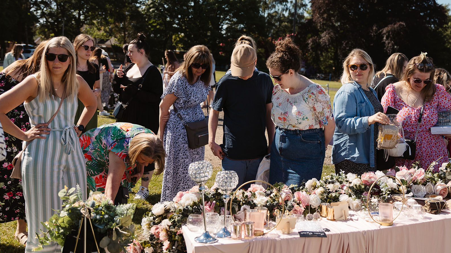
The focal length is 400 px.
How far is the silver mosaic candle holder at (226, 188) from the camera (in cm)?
225.0
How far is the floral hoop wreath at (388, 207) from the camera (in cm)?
253.0
